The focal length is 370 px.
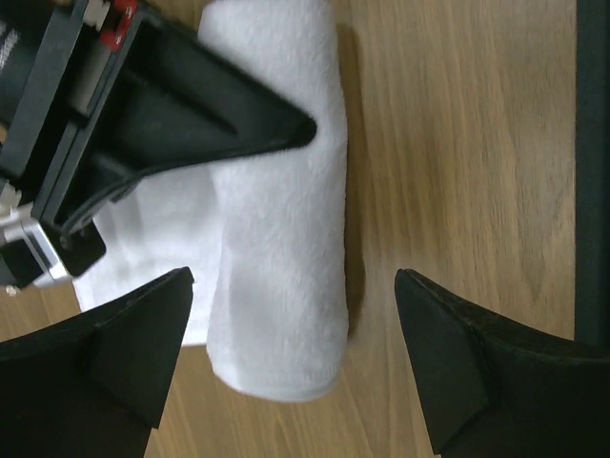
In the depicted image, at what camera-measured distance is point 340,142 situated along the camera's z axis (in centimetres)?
17.7

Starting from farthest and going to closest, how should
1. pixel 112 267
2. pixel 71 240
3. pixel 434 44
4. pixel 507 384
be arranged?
pixel 112 267 > pixel 71 240 > pixel 434 44 > pixel 507 384

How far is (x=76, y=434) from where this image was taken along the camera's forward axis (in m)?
0.08

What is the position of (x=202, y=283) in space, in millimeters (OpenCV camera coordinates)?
(-71, 33, 250)

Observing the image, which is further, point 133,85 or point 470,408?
point 133,85

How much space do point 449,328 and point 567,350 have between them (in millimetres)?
30

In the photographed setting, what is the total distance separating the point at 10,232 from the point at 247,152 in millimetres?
126

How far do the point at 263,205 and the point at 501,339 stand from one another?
12.4cm

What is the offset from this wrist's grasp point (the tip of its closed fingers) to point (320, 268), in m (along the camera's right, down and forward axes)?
(0.012, 0.001, 0.034)

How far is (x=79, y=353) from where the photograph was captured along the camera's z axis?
0.08 meters

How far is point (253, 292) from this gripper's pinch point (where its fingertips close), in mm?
44

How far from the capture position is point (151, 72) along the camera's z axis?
153mm

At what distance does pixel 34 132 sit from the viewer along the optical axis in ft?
0.47

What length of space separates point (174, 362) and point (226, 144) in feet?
0.29

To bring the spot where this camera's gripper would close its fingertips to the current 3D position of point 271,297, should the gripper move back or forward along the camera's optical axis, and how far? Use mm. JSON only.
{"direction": "forward", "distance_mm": 34}

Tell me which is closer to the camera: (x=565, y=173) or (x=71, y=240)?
(x=565, y=173)

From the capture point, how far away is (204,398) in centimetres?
28.0

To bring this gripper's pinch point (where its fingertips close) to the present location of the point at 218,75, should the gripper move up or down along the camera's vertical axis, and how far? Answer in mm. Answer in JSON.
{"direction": "up", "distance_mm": 82}

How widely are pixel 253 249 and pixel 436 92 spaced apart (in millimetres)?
115

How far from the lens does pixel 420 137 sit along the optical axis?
0.595 ft

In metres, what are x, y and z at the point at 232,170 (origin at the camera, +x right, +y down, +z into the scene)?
(-0.036, -0.031, 0.179)

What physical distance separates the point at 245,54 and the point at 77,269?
144 millimetres

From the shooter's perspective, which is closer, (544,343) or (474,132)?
(544,343)

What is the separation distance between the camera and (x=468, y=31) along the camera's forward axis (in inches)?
6.42

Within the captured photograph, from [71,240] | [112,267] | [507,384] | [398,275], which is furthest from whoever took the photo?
[112,267]

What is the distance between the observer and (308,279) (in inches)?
7.12

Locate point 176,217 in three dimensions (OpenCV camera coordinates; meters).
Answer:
(-0.086, -0.011, 0.244)
